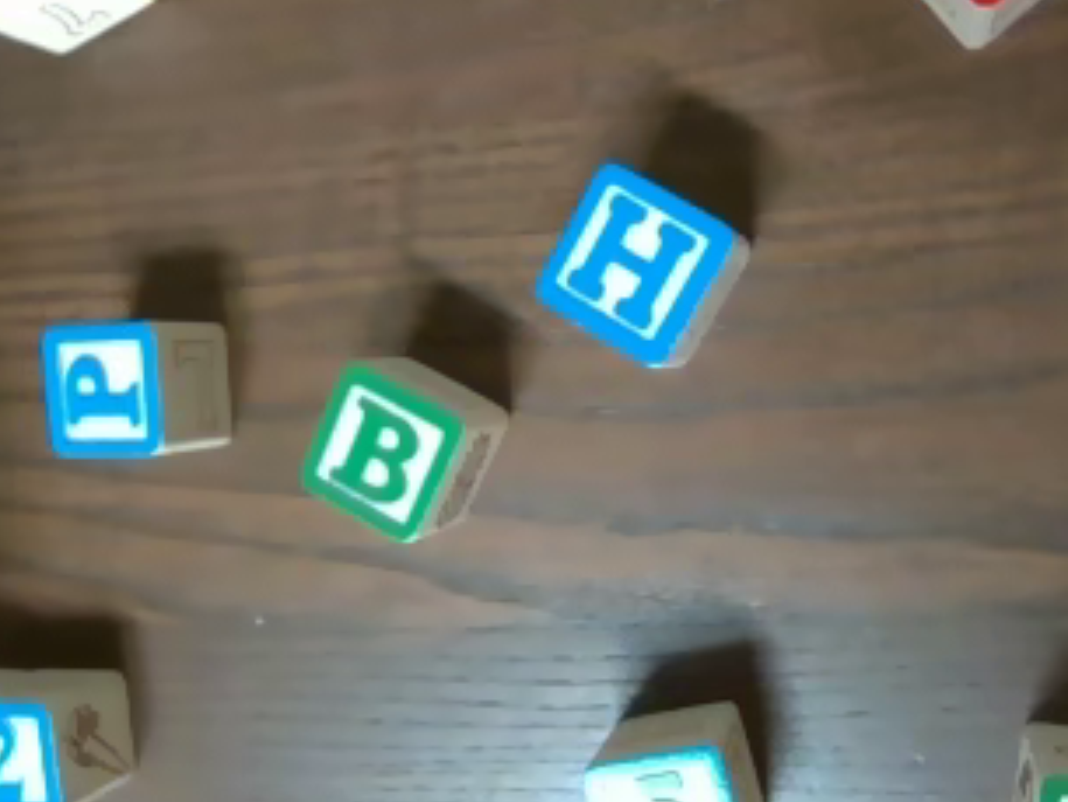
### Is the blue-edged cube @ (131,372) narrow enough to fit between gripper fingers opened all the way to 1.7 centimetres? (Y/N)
N

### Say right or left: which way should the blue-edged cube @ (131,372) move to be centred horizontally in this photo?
right

